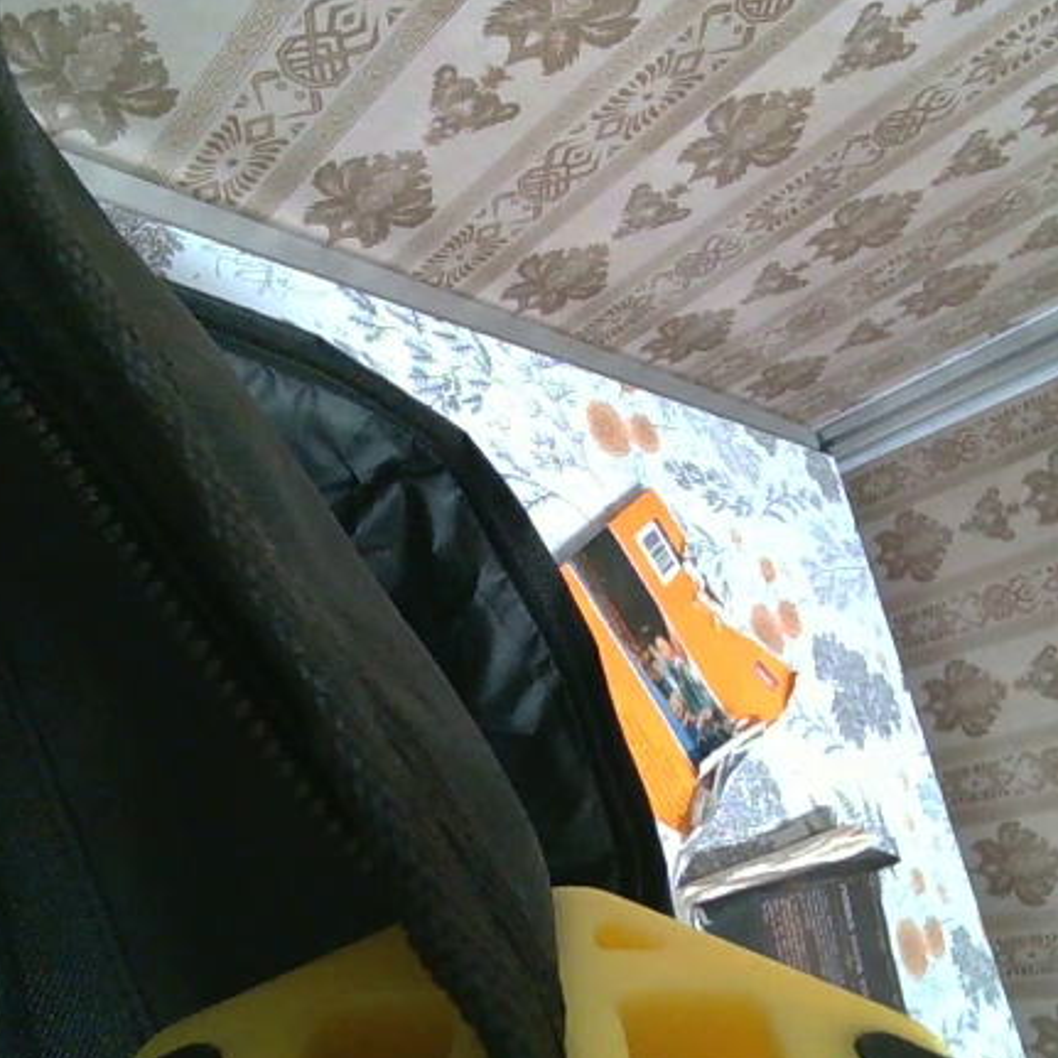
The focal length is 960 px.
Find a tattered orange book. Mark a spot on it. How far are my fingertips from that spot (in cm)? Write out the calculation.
Where the fingertips would meet: pixel (537, 933), depth ≈ 9.4 cm
Tattered orange book: pixel (693, 686), depth ≈ 54.7 cm
Ahead = object depth - fingertip depth = 54.7 - 9.4 = 45.3 cm
Right of the fingertips ≈ 9.8 cm
Down from the fingertips ≈ 2.4 cm
Distance = √(ahead² + right² + down²) = √(45.3² + 9.8² + 2.4²) = 46.4 cm
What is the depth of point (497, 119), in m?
0.444
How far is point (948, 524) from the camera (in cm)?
84.3
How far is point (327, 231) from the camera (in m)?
0.490
